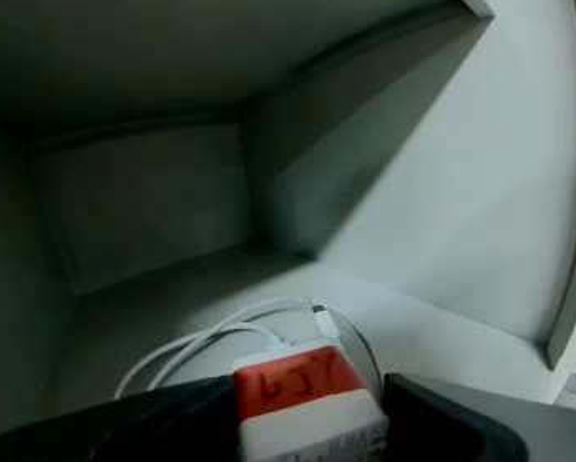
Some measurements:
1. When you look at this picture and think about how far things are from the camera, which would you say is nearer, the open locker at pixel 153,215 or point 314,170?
Point 314,170 is closer.
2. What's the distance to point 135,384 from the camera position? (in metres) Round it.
The camera is 0.13 metres from point 135,384.
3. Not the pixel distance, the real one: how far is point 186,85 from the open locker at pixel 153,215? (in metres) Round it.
Straight line: 0.19 metres.
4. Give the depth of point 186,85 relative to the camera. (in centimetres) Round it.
Looks like 23 centimetres.
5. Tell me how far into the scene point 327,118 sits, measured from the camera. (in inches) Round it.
Point 327,118 sits about 9 inches away.
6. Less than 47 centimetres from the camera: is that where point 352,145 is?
Yes.
